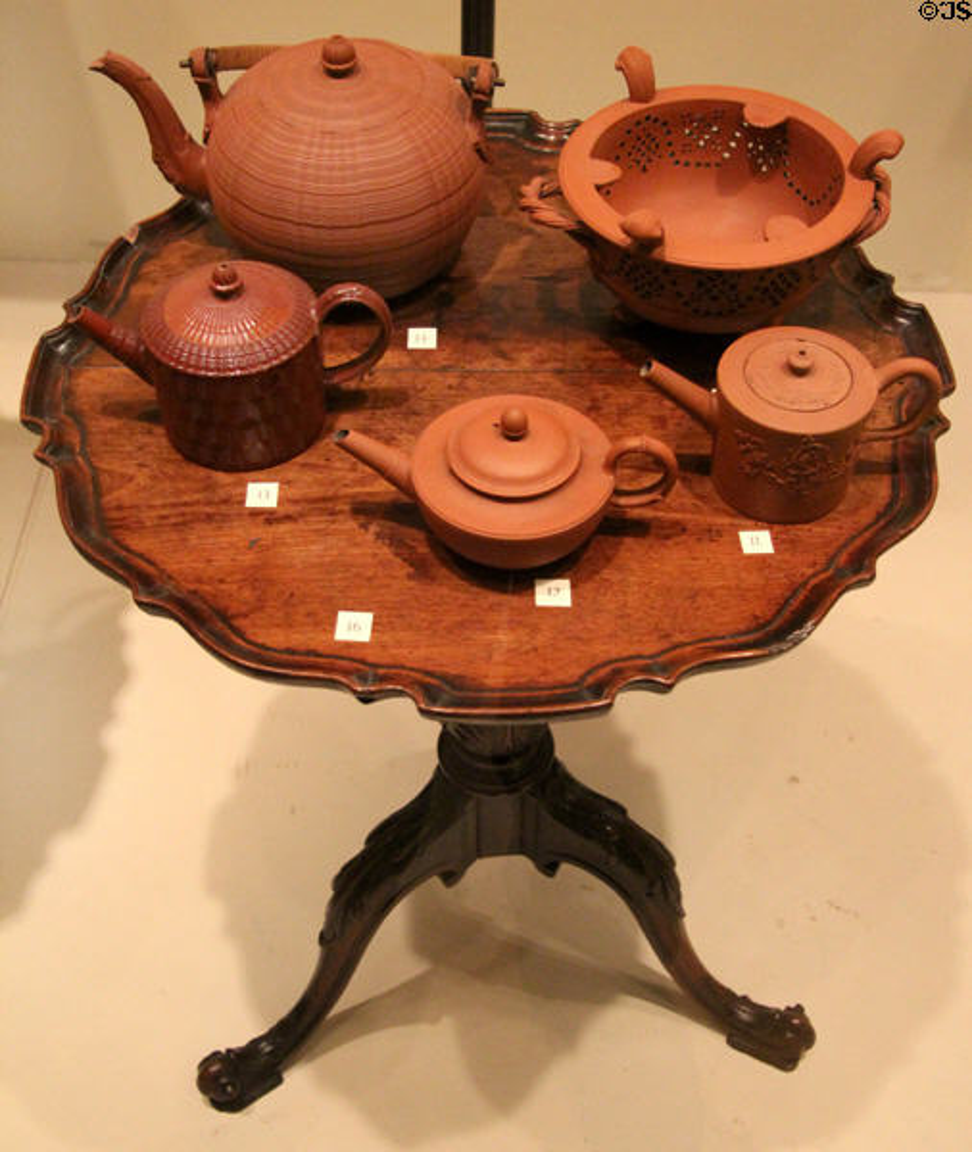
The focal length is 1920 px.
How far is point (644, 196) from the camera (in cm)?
124.2
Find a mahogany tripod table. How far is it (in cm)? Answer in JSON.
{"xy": [454, 603], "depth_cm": 104.3}
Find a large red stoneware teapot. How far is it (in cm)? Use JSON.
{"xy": [331, 152], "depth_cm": 112.7}
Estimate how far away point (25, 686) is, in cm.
158.5
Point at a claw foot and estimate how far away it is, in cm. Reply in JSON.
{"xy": [771, 1032], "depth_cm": 132.5}
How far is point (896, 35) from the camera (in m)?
1.752
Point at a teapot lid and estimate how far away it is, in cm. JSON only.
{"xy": [229, 319], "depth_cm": 106.4}
